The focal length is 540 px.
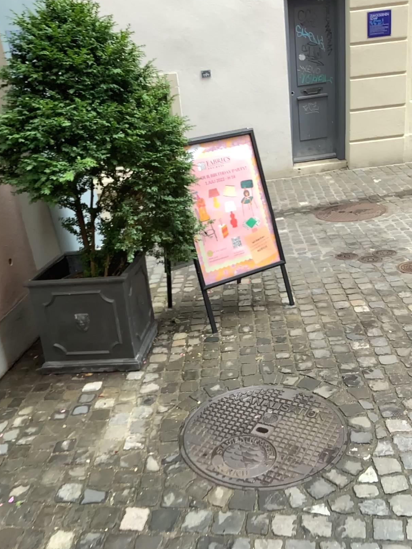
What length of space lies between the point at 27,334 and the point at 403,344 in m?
2.18

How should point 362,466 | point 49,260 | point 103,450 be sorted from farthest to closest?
point 49,260
point 103,450
point 362,466

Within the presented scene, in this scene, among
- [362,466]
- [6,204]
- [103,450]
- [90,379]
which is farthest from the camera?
[6,204]

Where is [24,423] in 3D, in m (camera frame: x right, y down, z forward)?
(-0.86, 0.70, 2.57)

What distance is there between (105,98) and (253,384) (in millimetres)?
1578

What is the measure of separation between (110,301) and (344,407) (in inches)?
50.8

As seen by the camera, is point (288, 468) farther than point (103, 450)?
No

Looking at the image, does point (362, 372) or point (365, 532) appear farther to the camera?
point (362, 372)

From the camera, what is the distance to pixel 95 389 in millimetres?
2803

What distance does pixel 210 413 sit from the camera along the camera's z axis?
251 cm

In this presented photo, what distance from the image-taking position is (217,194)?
334cm

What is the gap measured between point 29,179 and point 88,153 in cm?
32

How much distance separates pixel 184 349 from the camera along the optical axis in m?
3.13

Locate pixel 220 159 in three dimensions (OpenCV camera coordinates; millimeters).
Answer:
(89, -718, 3371)

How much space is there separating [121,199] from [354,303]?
1.58 metres

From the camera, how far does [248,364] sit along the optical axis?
288 centimetres

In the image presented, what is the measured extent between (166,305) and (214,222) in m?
0.73

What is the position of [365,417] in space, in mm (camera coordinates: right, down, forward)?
(685, 618, 2311)

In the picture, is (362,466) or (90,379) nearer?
(362,466)

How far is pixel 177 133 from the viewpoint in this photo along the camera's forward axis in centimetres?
283

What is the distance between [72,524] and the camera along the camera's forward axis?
6.37 feet

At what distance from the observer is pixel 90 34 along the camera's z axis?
261cm

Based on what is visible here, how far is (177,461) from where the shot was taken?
2.21m
